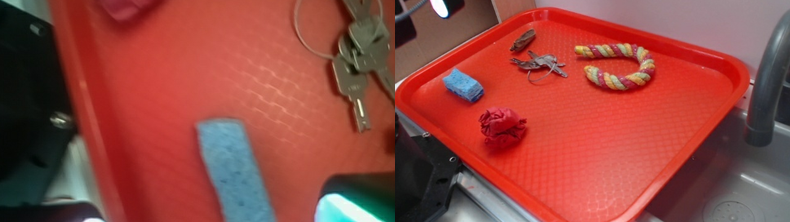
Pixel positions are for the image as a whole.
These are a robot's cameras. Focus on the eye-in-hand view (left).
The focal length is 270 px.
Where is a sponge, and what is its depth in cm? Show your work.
Location: (236, 175)
Opposite edges: (213, 185), (259, 168)
Apparent size = √((259 - 213)² + (185 - 168)²) = 49 px
Actual size ≈ 2.7 cm
Distance = focal length · actual size / apparent size = 270 · 2.7 / 49 = 14.9 cm
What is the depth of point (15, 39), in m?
0.163
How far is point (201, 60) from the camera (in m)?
0.170
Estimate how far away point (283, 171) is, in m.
0.171
